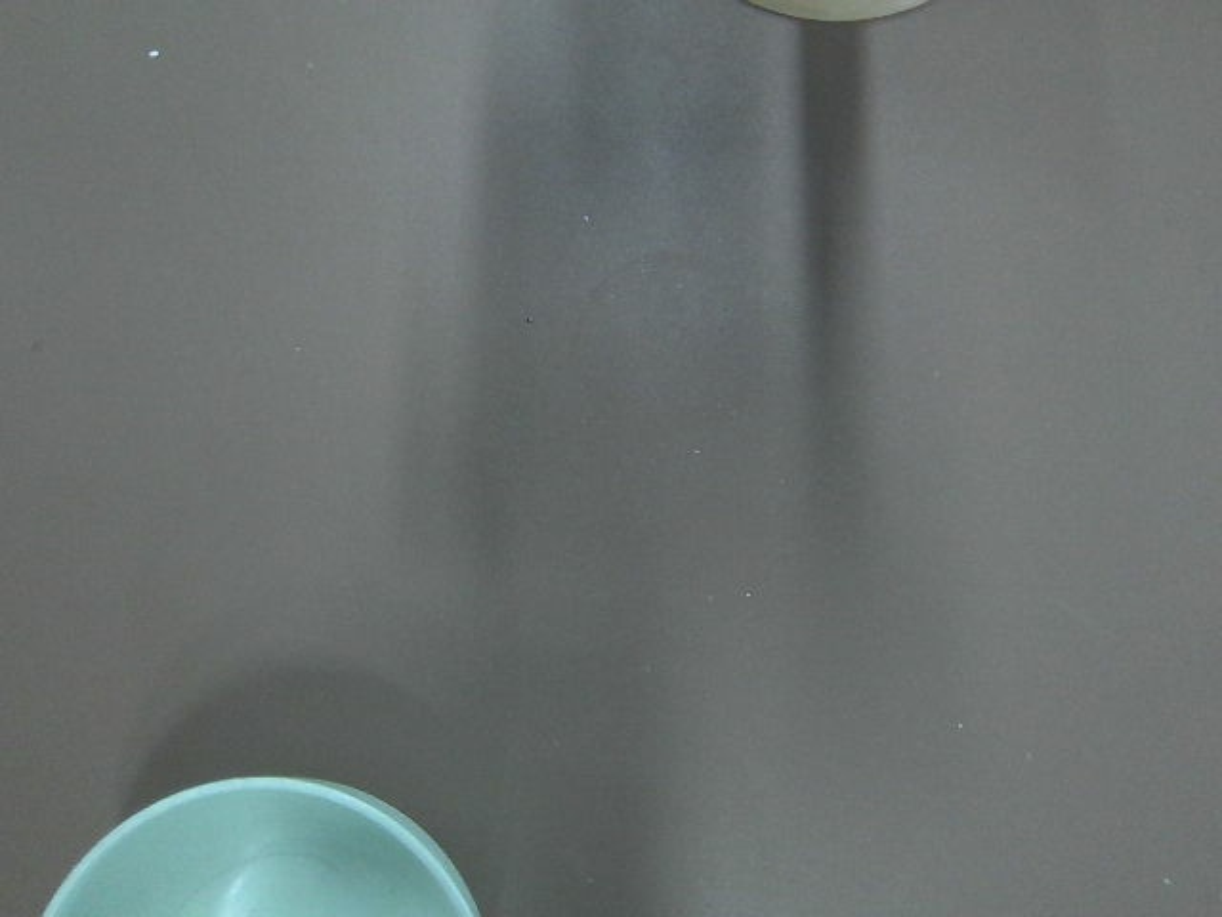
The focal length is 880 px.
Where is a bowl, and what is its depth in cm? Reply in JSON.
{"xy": [249, 845], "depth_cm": 28.2}
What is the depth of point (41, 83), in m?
0.341
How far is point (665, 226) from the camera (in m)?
0.326
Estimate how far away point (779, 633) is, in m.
0.305
